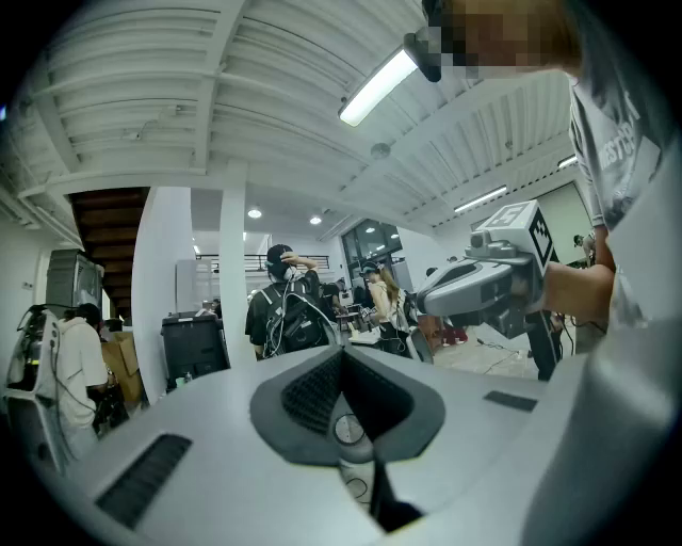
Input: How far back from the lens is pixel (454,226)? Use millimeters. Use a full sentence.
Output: The estimated depth of pixel (454,226) from the camera is 4109 millimeters.
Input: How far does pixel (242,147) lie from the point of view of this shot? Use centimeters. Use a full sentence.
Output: Pixel (242,147) lies at roughly 128.1 centimeters from the camera.
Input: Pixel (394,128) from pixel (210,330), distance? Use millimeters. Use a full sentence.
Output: Pixel (394,128) and pixel (210,330) sit about 2823 millimeters from each other.
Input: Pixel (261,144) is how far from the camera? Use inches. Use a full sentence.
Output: The range from the camera to pixel (261,144) is 52.2 inches.
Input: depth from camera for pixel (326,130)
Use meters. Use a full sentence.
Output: In camera coordinates, pixel (326,130) has a depth of 1.358 meters.
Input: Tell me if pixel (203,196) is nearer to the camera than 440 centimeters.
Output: yes
